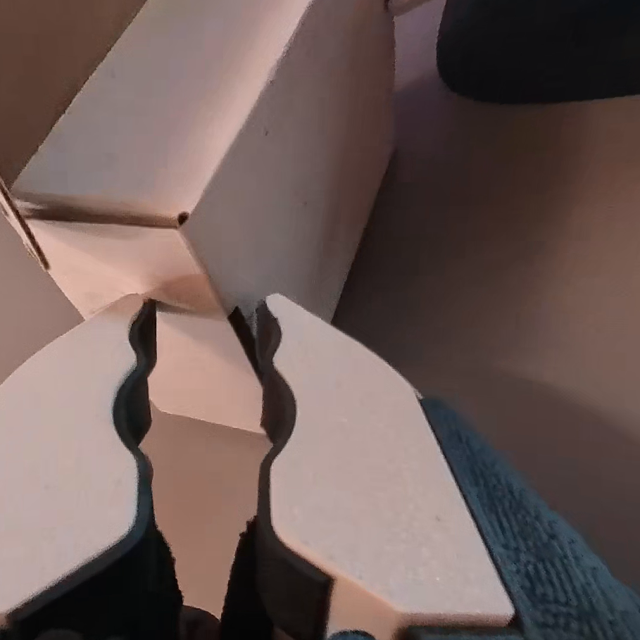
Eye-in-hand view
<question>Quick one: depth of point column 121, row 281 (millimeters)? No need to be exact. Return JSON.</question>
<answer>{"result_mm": 132}</answer>
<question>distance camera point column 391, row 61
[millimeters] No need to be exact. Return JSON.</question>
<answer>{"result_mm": 231}</answer>
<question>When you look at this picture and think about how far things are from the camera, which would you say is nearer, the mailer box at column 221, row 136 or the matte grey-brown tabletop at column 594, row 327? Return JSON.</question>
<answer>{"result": "mailer box"}</answer>
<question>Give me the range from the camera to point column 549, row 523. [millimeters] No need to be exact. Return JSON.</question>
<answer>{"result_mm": 79}</answer>
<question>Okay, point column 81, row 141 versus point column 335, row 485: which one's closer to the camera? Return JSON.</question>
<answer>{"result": "point column 335, row 485"}</answer>
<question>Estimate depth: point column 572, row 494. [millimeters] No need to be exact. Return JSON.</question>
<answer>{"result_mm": 172}</answer>
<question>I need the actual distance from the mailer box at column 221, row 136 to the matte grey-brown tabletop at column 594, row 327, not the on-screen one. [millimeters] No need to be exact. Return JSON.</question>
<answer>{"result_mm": 138}</answer>
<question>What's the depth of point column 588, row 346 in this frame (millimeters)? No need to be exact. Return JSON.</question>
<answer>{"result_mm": 198}</answer>
